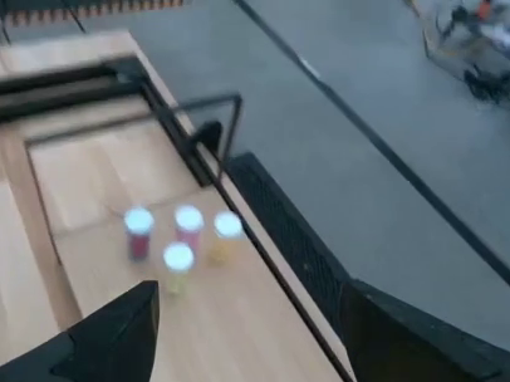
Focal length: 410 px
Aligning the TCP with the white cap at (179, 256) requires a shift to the left.
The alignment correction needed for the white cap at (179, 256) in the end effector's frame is 1.7 in left and 3.8 in down.
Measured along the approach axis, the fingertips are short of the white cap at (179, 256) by 9.4 in.
